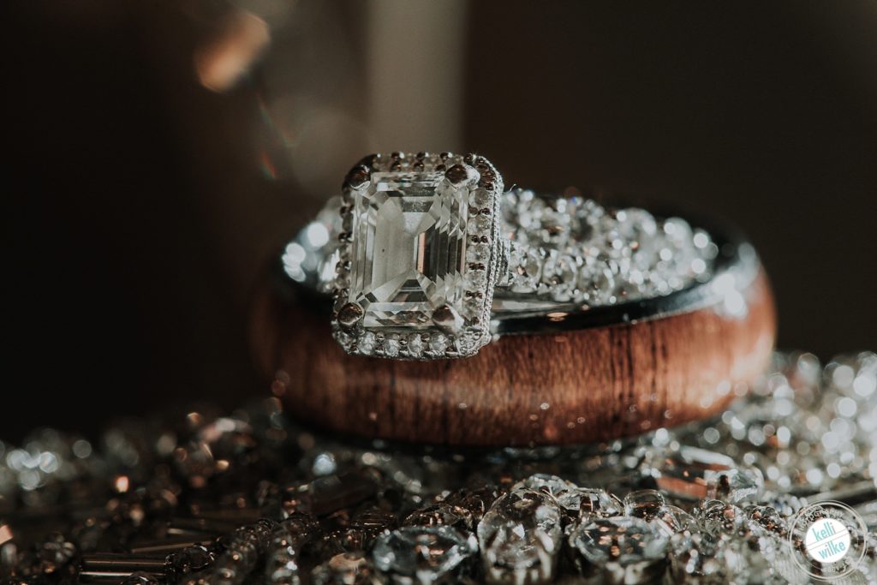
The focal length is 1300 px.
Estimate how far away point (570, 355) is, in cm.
5.7
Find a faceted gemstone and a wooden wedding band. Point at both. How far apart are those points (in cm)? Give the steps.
Faceted gemstone: at (408, 247), depth: about 5.7 cm
Wooden wedding band: at (522, 378), depth: about 5.8 cm
Gap in the image plane: about 0.8 cm
Depth gap = 5.8 - 5.7 = 0.1 cm
Distance = sqrt(gap in the image plane^2 + depth gap^2) = sqrt(0.8^2 + 0.1^2) = 0.8 cm
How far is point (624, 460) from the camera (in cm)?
6.3
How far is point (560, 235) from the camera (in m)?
0.063
